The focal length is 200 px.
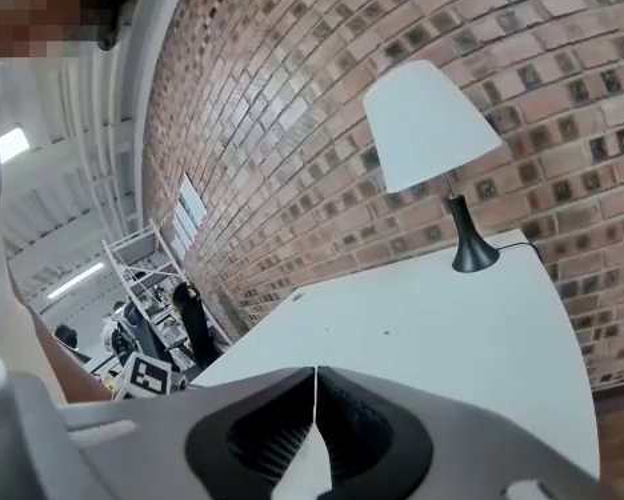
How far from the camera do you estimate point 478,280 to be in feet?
0.931

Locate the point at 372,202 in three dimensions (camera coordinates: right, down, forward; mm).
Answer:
(165, -133, 533)

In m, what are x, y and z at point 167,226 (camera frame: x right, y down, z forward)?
(-1.481, -0.270, 1.810)

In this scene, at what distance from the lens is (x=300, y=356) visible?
1.225 ft

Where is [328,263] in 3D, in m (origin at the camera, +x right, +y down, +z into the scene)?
(0.061, 0.048, 0.728)

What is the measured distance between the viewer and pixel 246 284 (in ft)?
4.046

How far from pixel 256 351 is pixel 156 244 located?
2803 millimetres

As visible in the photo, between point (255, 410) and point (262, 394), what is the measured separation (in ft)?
0.035

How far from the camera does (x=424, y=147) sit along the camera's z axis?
246mm

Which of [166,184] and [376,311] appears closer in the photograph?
[376,311]

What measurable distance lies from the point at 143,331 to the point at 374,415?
100.14 inches

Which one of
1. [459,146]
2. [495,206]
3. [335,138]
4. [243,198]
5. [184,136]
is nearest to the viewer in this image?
[459,146]

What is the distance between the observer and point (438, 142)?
231mm

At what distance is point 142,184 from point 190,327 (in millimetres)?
1846

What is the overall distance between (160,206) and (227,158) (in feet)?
4.622

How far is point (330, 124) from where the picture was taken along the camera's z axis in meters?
0.505

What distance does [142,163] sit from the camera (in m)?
1.601

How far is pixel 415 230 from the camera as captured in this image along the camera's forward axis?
0.493 m

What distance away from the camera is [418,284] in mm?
387

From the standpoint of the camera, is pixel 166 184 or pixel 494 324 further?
pixel 166 184

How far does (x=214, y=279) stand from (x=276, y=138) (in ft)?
4.365

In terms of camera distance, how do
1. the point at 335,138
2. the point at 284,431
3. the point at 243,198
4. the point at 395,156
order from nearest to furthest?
the point at 284,431, the point at 395,156, the point at 335,138, the point at 243,198

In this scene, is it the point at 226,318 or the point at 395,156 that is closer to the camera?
the point at 395,156
